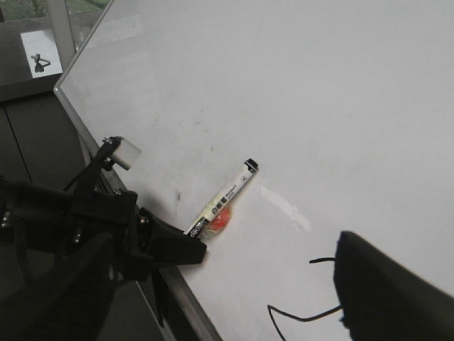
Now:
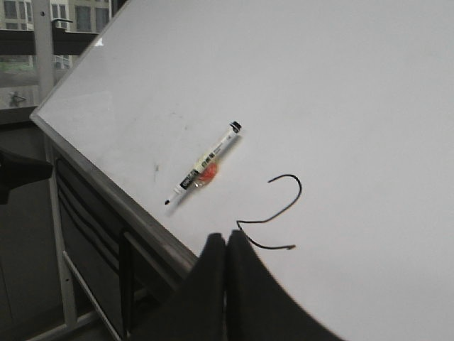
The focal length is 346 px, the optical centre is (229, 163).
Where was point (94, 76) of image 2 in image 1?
[114, 49]
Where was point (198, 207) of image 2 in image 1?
[223, 267]
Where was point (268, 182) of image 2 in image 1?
[310, 261]
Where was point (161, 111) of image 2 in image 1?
[185, 118]
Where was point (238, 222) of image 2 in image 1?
[270, 309]
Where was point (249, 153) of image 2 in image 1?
[287, 210]
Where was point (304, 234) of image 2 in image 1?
out of view
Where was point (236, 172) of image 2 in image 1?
[270, 233]
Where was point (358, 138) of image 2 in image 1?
[445, 235]
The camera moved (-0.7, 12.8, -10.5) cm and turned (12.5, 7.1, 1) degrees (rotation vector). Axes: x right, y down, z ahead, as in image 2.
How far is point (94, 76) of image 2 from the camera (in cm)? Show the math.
Same point in image 1: (114, 49)
Lens distortion: small
Corrected for the turn = (114, 49) rotated by (-12.5, -7.1, -1) degrees = (69, 127)
Shift in y = 127 - 76 = 51 px
Pixels from centre = 127 - 163 = -36 px
Depth = (focal length × move down - pixels from centre × move ahead) / shift = (346 × 12.8 - (-36) × (-10.5)) / 51 = (4428.8 - 378) / 51 = 4050.8 / 51 = 79.4 cm
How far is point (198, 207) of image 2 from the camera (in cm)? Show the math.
Same point in image 1: (223, 267)
Lens distortion: small
Corrected for the turn = (223, 267) rotated by (-12.5, -7.1, -1) degrees = (180, 359)
Shift in y = 359 - 207 = 152 px
Pixels from centre = 359 - 163 = 196 px
Depth = (focal length × move down - pixels from centre × move ahead) / shift = (346 × 12.8 - 196 × (-10.5)) / 152 = (4428.8 - (-2058)) / 152 = 6486.8 / 152 = 42.7 cm
